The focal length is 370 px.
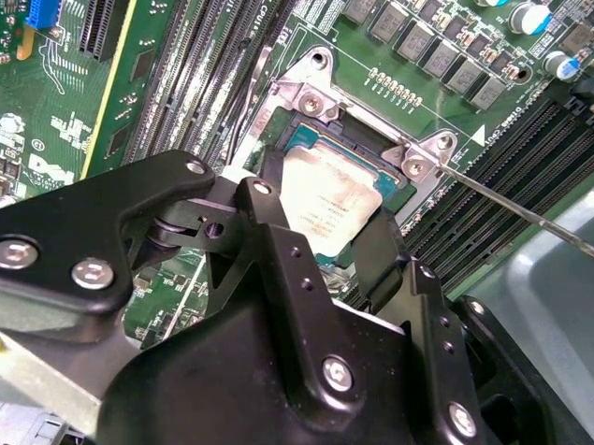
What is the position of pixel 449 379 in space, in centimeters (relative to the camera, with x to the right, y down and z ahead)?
(3.3, 3.3, 7.9)

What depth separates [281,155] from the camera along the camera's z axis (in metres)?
0.140

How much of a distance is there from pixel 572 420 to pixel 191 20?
158 millimetres

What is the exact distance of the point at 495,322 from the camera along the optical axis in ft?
0.377

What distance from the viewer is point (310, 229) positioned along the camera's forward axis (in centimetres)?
15.8

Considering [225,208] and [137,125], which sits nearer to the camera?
[225,208]

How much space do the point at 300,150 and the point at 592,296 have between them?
0.119 m

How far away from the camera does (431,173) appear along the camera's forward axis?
0.146m

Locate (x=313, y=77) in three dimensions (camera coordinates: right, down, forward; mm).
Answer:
(6, -51, 129)

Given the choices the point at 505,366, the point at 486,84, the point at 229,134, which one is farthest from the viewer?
the point at 229,134

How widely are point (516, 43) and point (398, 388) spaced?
0.115 metres

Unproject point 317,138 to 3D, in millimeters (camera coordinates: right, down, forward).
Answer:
(8, -31, 139)

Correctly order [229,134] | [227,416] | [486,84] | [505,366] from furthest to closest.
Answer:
[229,134], [486,84], [505,366], [227,416]

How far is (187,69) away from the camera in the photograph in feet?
0.426

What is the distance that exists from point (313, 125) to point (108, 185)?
0.077 meters

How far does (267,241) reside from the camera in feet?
0.289

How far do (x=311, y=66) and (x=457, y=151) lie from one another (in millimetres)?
66

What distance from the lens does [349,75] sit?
0.130m

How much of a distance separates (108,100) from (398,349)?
0.105 meters

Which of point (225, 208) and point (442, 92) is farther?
point (442, 92)

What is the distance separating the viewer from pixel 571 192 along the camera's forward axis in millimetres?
149

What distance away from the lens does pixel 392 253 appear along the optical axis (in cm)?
12.9

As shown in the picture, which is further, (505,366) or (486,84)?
(486,84)
